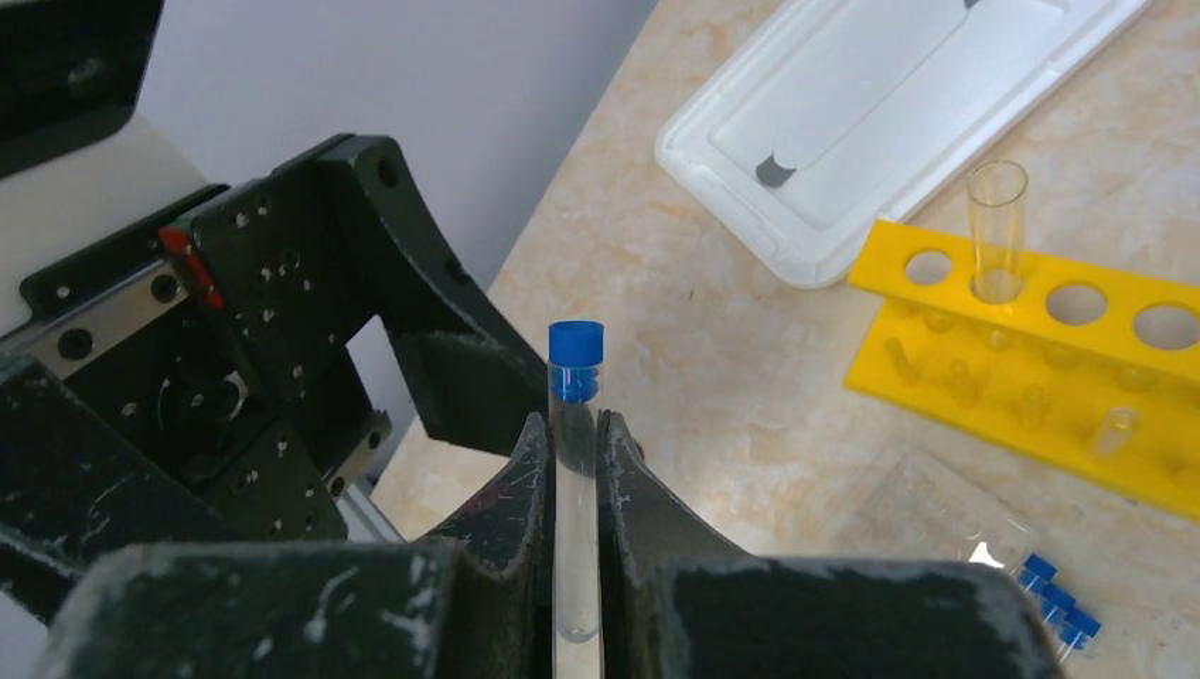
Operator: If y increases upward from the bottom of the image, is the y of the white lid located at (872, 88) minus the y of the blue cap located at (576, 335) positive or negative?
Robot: positive
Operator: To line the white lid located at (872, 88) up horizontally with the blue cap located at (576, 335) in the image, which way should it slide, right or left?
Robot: left
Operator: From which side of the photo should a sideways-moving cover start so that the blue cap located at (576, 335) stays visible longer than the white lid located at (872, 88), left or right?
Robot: right
